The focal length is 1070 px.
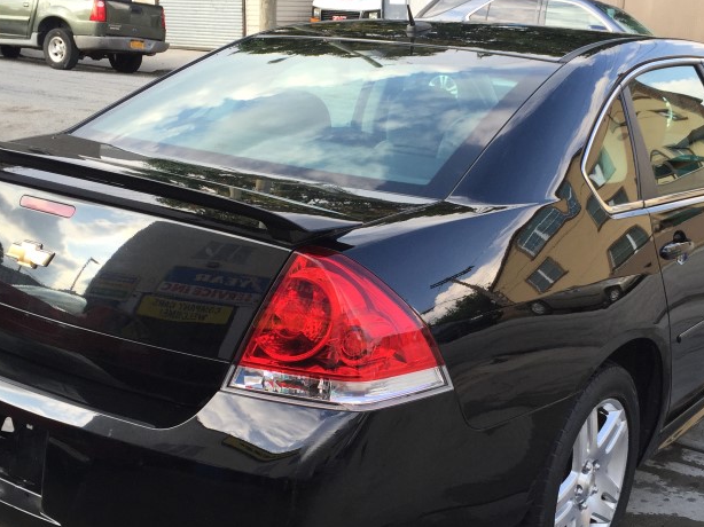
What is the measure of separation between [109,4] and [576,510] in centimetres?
1622

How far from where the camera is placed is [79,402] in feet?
8.33

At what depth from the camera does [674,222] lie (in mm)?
3463

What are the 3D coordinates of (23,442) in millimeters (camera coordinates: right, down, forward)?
(-796, 436, 2629)

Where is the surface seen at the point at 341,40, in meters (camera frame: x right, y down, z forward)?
(-0.04, -0.80, 3.88)

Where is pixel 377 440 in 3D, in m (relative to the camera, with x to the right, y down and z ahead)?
(0.06, 0.39, 2.36)

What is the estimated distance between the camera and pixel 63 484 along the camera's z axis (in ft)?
8.27

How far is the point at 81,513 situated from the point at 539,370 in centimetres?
118

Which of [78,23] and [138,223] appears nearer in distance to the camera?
[138,223]

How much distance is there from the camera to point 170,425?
2416 mm

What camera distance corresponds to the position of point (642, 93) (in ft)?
11.8

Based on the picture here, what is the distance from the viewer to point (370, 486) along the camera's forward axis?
238cm

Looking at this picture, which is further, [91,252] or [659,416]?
[659,416]

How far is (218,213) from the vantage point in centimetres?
251

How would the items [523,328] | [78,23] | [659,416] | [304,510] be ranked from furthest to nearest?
[78,23]
[659,416]
[523,328]
[304,510]

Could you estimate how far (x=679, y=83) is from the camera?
3.88 metres

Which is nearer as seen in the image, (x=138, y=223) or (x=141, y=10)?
(x=138, y=223)

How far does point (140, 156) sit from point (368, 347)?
120 cm

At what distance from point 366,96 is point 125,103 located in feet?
2.97

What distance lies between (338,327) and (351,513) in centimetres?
41

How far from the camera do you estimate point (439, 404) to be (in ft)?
8.14

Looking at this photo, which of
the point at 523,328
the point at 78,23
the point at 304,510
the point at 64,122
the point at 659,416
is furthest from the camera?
the point at 78,23

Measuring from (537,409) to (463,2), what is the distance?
11008 millimetres
